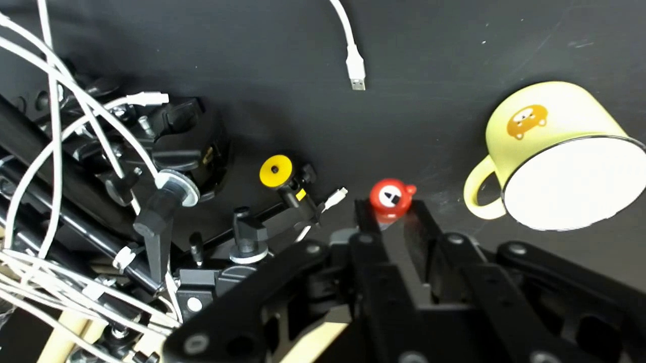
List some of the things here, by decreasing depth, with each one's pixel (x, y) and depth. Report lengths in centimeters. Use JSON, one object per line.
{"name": "yellow and black knob", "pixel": [277, 171], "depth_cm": 34.8}
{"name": "black clamp", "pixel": [290, 177], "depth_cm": 34.6}
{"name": "black clamp", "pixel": [250, 235], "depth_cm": 32.3}
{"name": "white USB cable", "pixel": [354, 62], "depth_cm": 29.8}
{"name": "black clamp", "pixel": [192, 141], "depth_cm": 28.1}
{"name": "black clamp", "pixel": [175, 190], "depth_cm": 26.9}
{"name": "yellow enamel mug", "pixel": [559, 161], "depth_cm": 25.2}

